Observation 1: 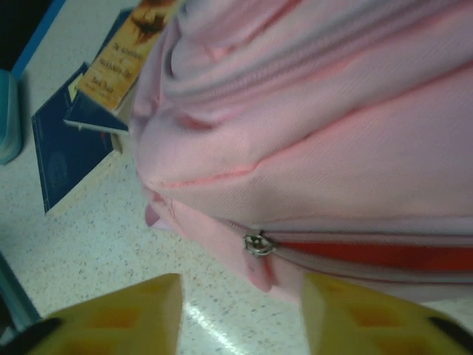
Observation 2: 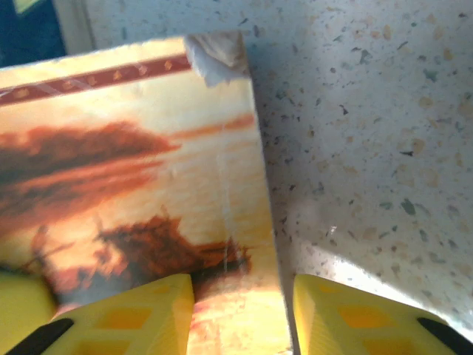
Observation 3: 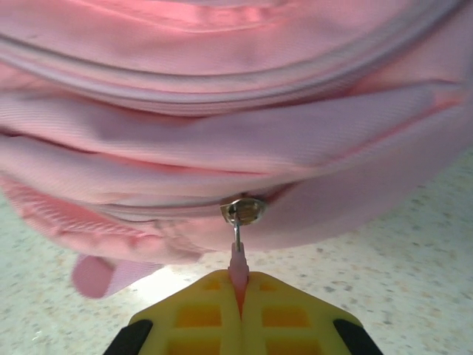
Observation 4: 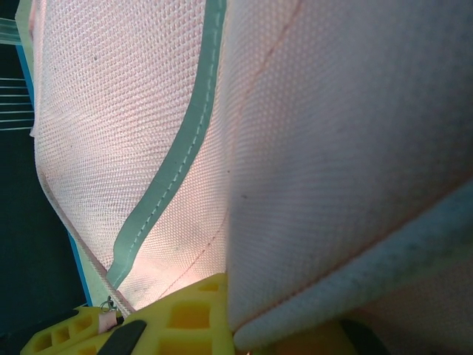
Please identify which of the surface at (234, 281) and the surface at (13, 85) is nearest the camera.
the surface at (234, 281)
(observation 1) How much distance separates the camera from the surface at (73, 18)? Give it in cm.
50.1 cm
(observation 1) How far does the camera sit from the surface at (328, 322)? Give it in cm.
6.5 cm
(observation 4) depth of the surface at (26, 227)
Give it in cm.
62.8 cm
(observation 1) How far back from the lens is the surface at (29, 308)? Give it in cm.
33.1 cm
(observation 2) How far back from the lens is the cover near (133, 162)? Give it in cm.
8.3 cm
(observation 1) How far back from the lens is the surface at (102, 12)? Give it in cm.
46.0 cm
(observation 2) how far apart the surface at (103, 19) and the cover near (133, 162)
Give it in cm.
9.7 cm
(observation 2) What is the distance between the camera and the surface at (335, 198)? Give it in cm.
9.6 cm
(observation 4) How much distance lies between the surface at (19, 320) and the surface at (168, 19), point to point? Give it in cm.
75.3 cm
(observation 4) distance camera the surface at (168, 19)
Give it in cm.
9.3 cm
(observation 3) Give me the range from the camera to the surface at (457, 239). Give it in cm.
14.0 cm
